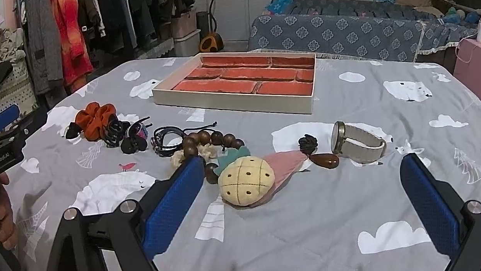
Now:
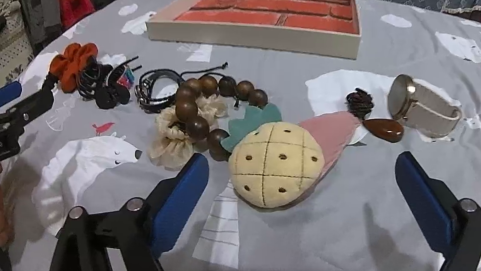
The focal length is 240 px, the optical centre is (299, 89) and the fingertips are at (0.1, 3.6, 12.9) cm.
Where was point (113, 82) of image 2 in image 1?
[133, 135]
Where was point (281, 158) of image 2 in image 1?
[247, 174]
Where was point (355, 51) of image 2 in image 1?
[310, 108]
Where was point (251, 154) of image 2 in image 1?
[230, 173]
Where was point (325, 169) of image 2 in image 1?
[277, 184]
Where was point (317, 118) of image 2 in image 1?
[275, 154]
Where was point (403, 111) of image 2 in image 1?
[338, 146]
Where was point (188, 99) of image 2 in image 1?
[191, 145]
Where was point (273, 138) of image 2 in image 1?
[243, 164]
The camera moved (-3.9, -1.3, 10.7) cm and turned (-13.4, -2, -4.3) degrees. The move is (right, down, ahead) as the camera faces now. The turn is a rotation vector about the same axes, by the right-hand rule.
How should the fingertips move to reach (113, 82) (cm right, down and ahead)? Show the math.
Same point in image 1: (133, 135)
Lens distortion: large, but it has little effect on this depth
Without the rotation = (133, 135) rotated by (13.4, 2, 4.3) degrees = (146, 66)
Parallax in x = 146 - 113 = 33 px
Pixels from centre = 146 - 299 = -153 px
Depth = (focal length * move right - pixels from centre * move ahead) / parallax = (240 * (-3.9) - (-153) * 10.7) / 33 = (-936 - (-1637.1)) / 33 = 701.1 / 33 = 21.2 cm
Right of the camera ≈ -21.2 cm
Down from the camera ≈ -0.8 cm
From the fingertips = (right, down, depth) - fingertips = (-21.2, -0.8, 21.2) - (0.1, 3.6, 12.9) = (-21.3, -4.4, 8.3) cm
Would the fingertips close on that exact spot? no
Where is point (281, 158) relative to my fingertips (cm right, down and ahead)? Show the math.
Same point in image 1: (247, 174)
Lens distortion: too large to triangulate
Depth ≈ 13.7 cm
Right of the camera ≈ -1.1 cm
Down from the camera ≈ 4.1 cm
From the fingertips = (right, down, depth) - fingertips = (-1.1, 4.1, 13.7) - (0.1, 3.6, 12.9) = (-1.2, 0.5, 0.8) cm
Would the fingertips close on that exact spot? maybe
